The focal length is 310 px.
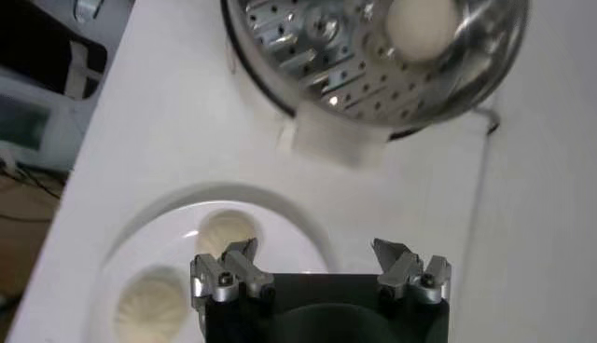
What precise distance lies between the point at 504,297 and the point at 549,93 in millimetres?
381

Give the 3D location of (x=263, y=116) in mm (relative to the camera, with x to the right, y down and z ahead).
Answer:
(-56, -85, 450)

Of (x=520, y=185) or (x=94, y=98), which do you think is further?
(x=94, y=98)

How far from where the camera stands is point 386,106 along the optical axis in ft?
1.100

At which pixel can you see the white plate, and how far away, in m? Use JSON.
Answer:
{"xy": [140, 233], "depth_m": 0.381}

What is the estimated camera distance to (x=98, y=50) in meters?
0.858

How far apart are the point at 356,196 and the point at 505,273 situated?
296 millimetres

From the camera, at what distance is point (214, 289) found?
144 mm

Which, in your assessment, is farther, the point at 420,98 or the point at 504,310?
the point at 504,310

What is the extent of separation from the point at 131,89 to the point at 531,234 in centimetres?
68.0

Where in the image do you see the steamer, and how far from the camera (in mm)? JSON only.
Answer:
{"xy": [373, 55], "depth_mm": 336}

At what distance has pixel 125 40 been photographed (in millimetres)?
419

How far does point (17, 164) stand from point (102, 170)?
69.7 centimetres

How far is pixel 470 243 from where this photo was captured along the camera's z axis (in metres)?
0.510

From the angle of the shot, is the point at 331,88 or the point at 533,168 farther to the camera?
the point at 533,168

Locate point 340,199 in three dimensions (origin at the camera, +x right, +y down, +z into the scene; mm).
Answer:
(57, 37, 466)

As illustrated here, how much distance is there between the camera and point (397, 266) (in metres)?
0.170

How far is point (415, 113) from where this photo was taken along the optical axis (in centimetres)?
33.6

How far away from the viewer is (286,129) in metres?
0.325
